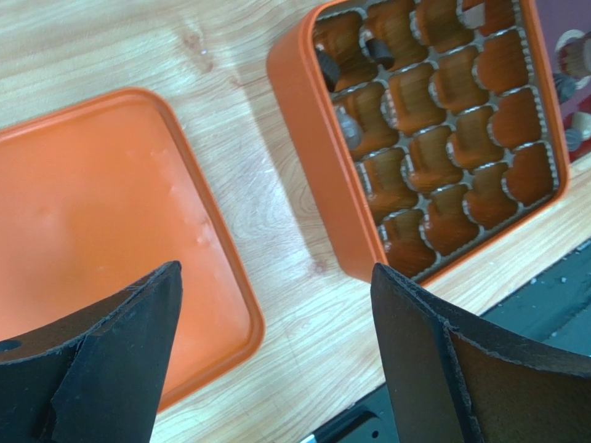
**Question:** Hit the orange box near [452, 171] from its right side, as seen in the image: would it move toward the picture's middle?
**Answer:** yes

**Question:** Which way, right or left, would I slide the gripper in a photo edit to move it toward the orange lid?
**Answer:** left

**Question:** The orange lid would end up on which side, left or right, if the picture were turned through 360°?
**Answer:** left

